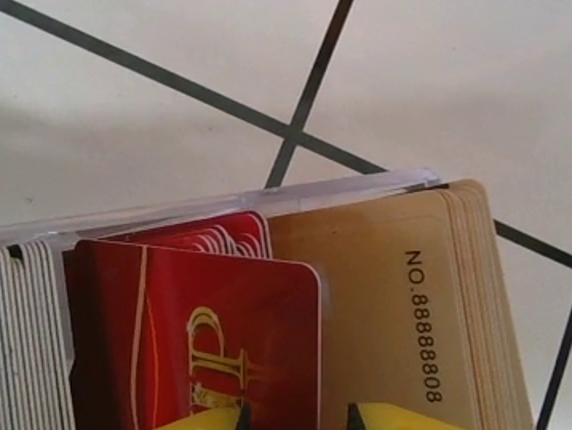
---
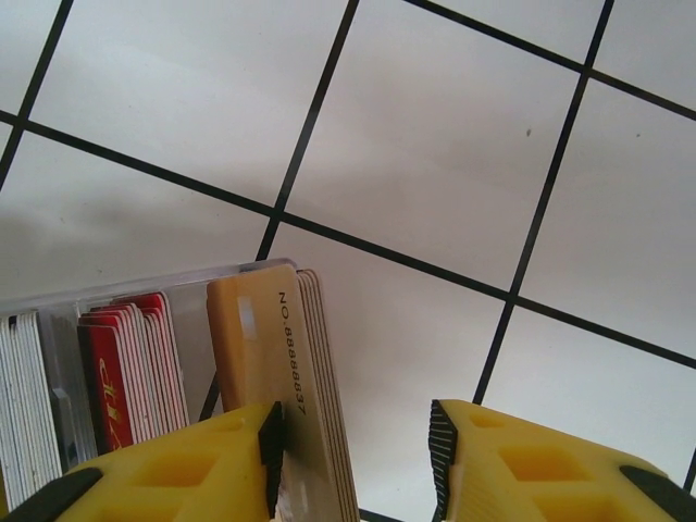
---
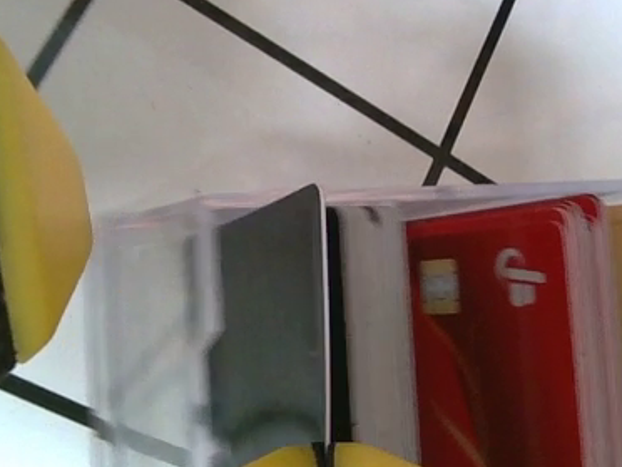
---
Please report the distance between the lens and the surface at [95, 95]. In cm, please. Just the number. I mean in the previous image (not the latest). 15.9
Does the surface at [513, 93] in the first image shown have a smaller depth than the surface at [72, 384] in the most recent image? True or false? False.
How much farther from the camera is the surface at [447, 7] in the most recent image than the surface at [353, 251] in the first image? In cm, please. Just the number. 8.6
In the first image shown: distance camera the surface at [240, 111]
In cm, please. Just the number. 16.8
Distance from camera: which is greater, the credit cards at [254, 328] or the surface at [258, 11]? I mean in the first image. surface at [258, 11]
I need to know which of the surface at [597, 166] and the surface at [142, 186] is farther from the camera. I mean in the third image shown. surface at [597, 166]
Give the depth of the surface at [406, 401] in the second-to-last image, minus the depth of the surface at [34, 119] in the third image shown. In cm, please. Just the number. 9.3
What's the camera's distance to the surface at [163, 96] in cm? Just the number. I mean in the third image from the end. 16.3
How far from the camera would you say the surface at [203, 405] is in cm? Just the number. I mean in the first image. 9.6
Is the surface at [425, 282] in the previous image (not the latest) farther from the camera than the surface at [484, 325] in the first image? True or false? True.
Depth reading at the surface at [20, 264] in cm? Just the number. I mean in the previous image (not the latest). 15.7
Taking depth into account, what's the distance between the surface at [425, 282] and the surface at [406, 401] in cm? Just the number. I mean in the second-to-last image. 4.8
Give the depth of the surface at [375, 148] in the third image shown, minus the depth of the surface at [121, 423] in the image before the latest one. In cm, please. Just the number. 7.5
